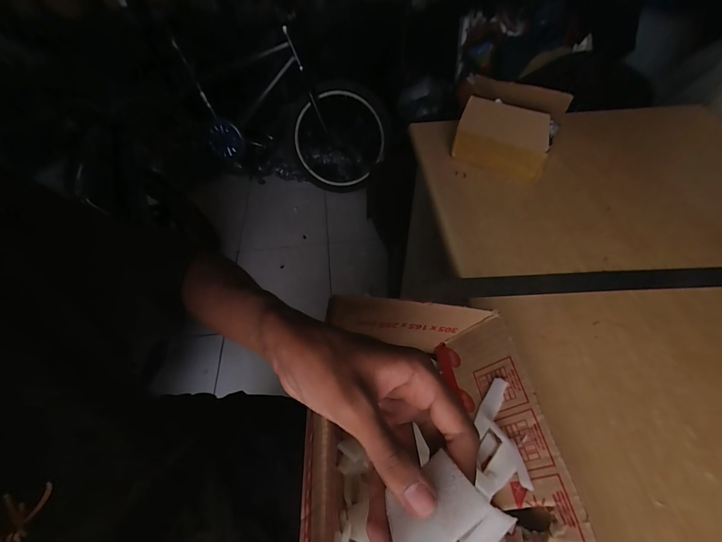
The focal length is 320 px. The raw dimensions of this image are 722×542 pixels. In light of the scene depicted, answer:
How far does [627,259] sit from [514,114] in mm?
251

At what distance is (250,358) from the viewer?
1.017 meters

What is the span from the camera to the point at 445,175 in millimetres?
515

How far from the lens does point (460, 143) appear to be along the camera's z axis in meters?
0.508

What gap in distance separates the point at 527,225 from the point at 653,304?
0.162 metres

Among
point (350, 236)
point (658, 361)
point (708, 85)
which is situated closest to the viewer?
point (658, 361)

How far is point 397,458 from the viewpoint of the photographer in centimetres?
15.7

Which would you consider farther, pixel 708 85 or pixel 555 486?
pixel 708 85

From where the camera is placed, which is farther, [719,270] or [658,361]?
[719,270]

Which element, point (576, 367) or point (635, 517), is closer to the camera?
point (635, 517)

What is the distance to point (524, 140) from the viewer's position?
47.1cm

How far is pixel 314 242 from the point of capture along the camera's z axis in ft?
4.594

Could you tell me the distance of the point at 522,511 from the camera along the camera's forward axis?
9.52 inches

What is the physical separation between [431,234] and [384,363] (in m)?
0.555

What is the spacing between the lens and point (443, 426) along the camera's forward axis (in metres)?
0.176

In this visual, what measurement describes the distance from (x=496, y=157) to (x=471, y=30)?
138.0 centimetres

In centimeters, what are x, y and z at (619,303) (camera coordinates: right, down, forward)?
(29.5, 3.7, 36.2)

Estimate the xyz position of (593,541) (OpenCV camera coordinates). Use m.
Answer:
(0.147, 0.171, 0.201)

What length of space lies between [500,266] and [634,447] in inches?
8.24

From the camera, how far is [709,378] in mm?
307

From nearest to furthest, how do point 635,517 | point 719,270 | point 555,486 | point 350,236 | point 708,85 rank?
point 555,486 → point 635,517 → point 719,270 → point 708,85 → point 350,236

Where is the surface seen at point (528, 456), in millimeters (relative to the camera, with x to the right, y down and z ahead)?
(129, 144, 246)

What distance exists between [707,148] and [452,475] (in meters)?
0.718
